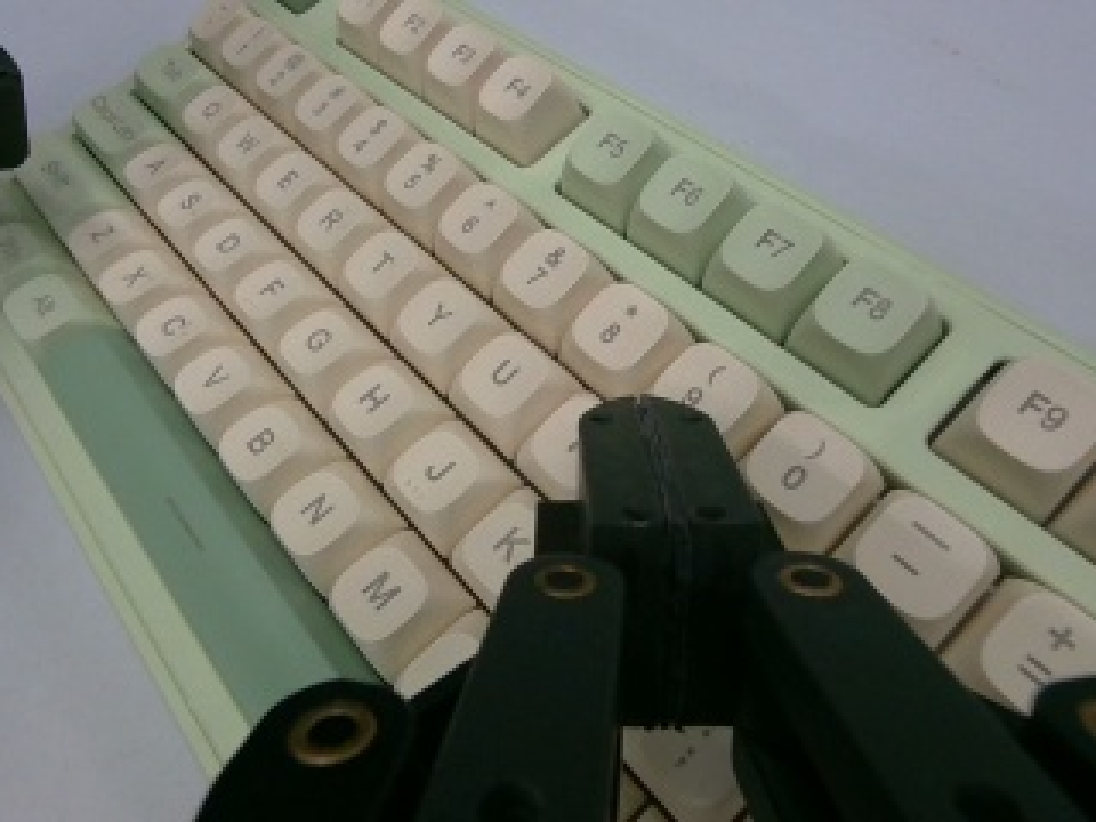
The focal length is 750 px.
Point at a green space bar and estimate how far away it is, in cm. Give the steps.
Location: (255, 611)
Endpoints: (147, 552), (238, 492)
Apparent span = √((238 - 147)² + (552 - 492)²) = 109 px
Actual span ≈ 1.8 cm
Distance = focal length × actual span / apparent span = 750 × 1.8 / 109 = 12.4 cm
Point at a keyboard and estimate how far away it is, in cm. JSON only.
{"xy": [361, 244], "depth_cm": 15.0}
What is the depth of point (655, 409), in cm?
11.1
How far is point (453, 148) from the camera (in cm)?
16.2
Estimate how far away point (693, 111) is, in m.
0.198
